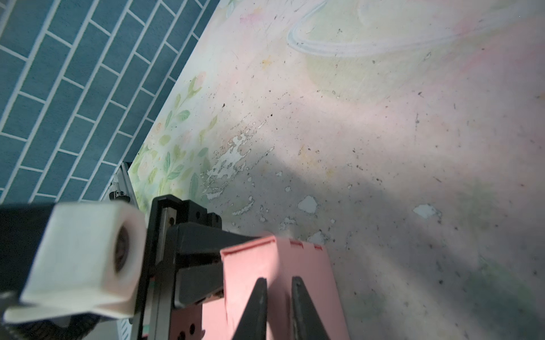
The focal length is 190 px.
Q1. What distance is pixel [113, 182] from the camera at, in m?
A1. Depth: 0.555 metres.

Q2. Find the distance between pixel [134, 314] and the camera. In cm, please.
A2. The camera is 12.1 centimetres from pixel [134, 314].

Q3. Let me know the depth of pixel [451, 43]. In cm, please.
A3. About 17.4 centimetres.

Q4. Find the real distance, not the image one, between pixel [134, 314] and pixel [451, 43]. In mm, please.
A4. My estimate is 320 millimetres.

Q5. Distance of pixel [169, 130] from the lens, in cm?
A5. It's about 44.6 centimetres away.

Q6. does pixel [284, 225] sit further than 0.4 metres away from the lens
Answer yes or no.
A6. no

